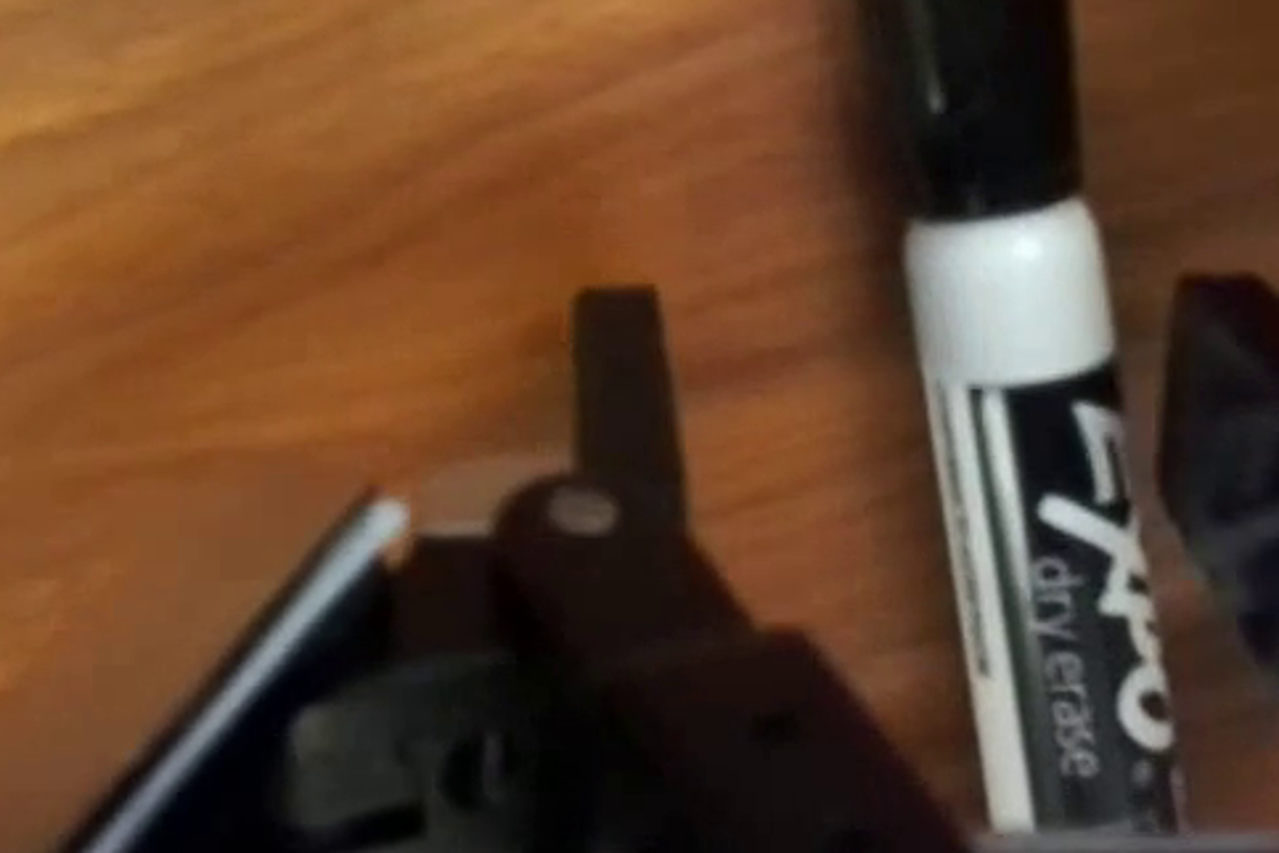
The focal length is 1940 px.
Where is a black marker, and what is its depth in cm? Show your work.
Pixel: (1026, 335)
Opposite edges: (924, 373), (1113, 346)
Span in pixels = sqrt((1113 - 924)^2 + (373 - 346)^2) = 191 px
Actual span ≈ 1.5 cm
Distance = focal length * actual span / span in pixels = 1940 * 1.5 / 191 = 15.2 cm
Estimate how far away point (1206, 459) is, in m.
0.154
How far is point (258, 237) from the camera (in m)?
0.176
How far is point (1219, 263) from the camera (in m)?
0.178
